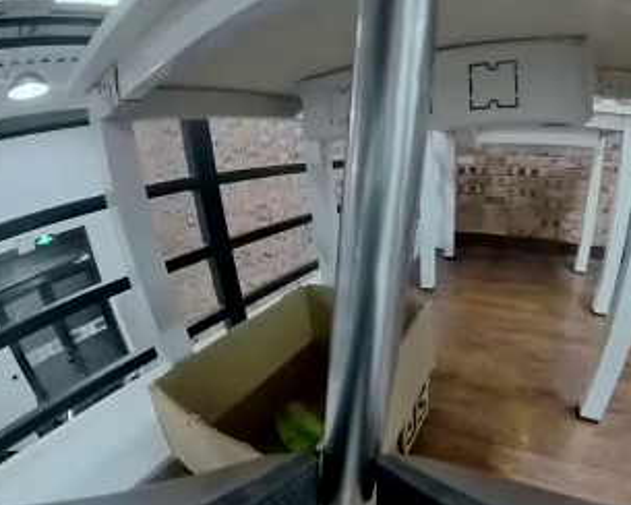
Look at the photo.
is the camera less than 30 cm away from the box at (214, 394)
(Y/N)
N
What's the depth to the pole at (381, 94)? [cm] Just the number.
8
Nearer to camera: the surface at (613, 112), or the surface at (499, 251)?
surface at (613, 112)
